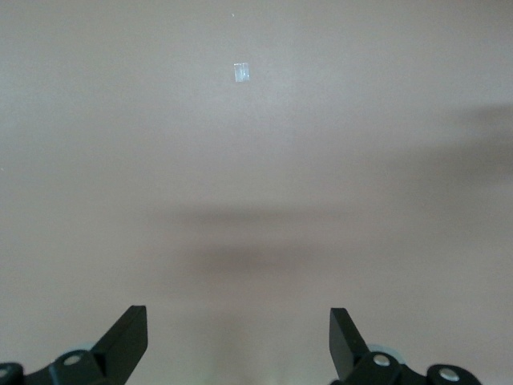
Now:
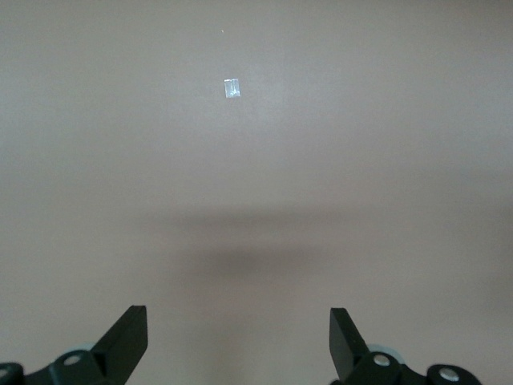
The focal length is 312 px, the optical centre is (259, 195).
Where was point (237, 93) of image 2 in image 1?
[247, 77]
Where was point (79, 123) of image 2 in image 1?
[87, 108]
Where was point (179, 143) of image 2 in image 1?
[187, 128]
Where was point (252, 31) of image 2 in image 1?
[261, 15]
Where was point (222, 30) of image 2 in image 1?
[231, 14]
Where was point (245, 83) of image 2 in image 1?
[255, 67]
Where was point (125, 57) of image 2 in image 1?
[133, 40]
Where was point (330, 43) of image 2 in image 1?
[340, 27]
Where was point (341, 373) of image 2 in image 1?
on the gripper
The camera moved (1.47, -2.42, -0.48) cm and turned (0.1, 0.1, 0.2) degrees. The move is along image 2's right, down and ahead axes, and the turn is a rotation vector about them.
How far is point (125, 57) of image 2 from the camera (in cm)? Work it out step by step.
Match in image 1: (133, 40)
Lens distortion: small
Without the rotation = (133, 40) rotated by (-0.1, -0.1, -0.2) degrees = (132, 41)
Shift in y = 41 − 57 = -16 px
Pixels from centre = 41 − 195 = -154 px
Depth = (focal length × move down − pixels from centre × move ahead) ÷ shift = (312 × (-2.42) − (-154) × (-0.48)) ÷ (-16) = (-755.04 − 73.92) ÷ (-16) = -828.96 ÷ (-16) = 51.8 cm
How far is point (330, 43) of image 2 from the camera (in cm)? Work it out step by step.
Match in image 1: (340, 27)
Lens distortion: small
Without the rotation = (340, 27) rotated by (-0.1, -0.1, -0.2) degrees = (339, 27)
Shift in y = 27 − 43 = -16 px
Pixels from centre = 27 − 195 = -168 px
Depth = (focal length × move down − pixels from centre × move ahead) ÷ shift = (312 × (-2.42) − (-168) × (-0.48)) ÷ (-16) = (-755.04 − 80.64) ÷ (-16) = -835.68 ÷ (-16) = 52.2 cm
